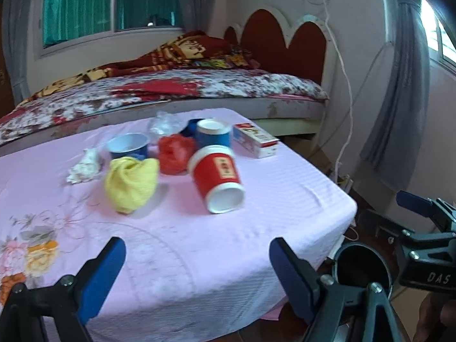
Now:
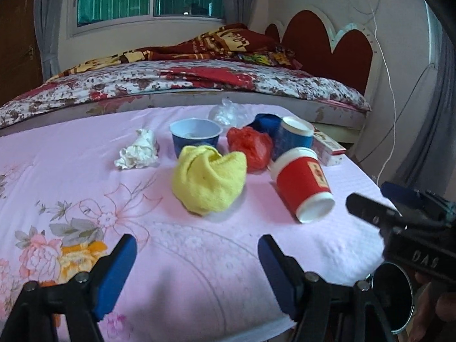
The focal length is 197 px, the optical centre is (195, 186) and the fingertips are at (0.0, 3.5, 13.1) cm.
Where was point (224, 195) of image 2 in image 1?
[135, 195]
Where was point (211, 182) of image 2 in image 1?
[125, 186]
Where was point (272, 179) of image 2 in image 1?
[192, 178]
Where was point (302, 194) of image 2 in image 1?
[207, 187]
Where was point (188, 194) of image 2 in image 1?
[111, 197]
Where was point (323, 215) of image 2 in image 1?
[239, 204]
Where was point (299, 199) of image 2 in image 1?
[205, 192]
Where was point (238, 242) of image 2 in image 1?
[152, 233]
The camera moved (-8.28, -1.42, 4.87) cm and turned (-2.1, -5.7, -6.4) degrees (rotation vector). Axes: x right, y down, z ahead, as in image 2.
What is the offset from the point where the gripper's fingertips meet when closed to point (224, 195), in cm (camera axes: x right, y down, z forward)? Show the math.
Same point in image 1: (135, 195)
Lens distortion: small
With the camera's turn undone = (135, 195) rotated by (2.1, 5.7, 6.4) degrees = (156, 182)
Shift in x = 156 - 224 = -68 px
Pixels from centre = 156 - 195 = -39 px
Depth = (focal length * move right - pixels from centre * move ahead) / shift = (197 * (-8.28) - (-39) * 4.87) / (-68) = (-1631.16 - (-189.93)) / (-68) = -1441.23 / (-68) = 21.2 cm
Right of the camera = (x - centre x) * depth / focal length = (224 - 195) * 21.2 / 197 = 3.1 cm
Down from the camera = (y - centre y) * depth / focal length = (195 - 186) * 21.2 / 197 = 1.0 cm
Offset = (right, down, depth) - fingertips = (3.1, 1.0, 21.2) - (0.0, 3.5, 13.1) = (3.1, -2.5, 8.1) cm
Between the fingers? no
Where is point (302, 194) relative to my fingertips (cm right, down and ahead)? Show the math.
Same point in image 1: (207, 187)
Lens distortion: too large to triangulate
Estimated depth: about 20.5 cm
Right of the camera: about 12.4 cm
Down from the camera: about 1.0 cm
Offset = (right, down, depth) - fingertips = (12.4, 1.0, 20.5) - (0.0, 3.5, 13.1) = (12.4, -2.5, 7.4) cm
Between the fingers? no
